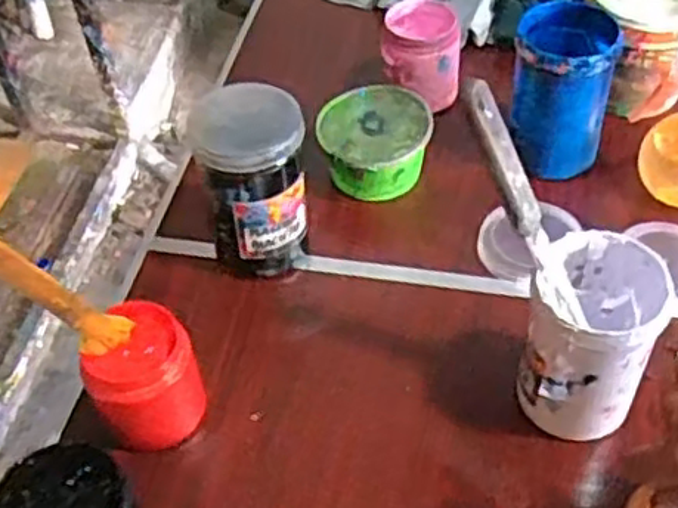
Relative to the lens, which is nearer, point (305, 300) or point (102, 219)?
point (305, 300)

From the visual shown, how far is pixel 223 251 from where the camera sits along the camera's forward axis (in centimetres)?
80.6

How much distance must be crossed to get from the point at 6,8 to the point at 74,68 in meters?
0.195

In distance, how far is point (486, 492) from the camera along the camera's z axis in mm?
678

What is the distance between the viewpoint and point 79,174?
5.628 feet

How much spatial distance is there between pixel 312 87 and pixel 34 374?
0.722m

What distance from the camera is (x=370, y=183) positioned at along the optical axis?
87.1 cm

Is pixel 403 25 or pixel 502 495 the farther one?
pixel 403 25

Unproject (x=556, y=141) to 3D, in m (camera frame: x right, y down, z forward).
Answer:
(0.222, -0.115, 0.882)

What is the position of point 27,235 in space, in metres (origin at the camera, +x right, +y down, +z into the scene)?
(-0.586, -0.035, 1.663)

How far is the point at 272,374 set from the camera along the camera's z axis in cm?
75.6

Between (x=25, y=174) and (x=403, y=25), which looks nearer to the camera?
(x=403, y=25)

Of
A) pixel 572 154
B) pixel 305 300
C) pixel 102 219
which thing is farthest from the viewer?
pixel 102 219

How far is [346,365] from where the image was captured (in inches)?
29.64

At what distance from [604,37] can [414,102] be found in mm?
195

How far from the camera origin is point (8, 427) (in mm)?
1484

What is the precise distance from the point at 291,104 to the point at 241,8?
5.351 feet

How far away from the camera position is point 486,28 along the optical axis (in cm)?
102.1

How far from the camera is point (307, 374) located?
75.1 cm

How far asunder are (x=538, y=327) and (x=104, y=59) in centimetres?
124.8

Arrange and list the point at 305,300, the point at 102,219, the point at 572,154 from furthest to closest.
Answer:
the point at 102,219 → the point at 572,154 → the point at 305,300

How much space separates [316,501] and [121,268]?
1155 mm

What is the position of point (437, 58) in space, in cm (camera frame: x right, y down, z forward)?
(10.3, -20.4, 90.6)
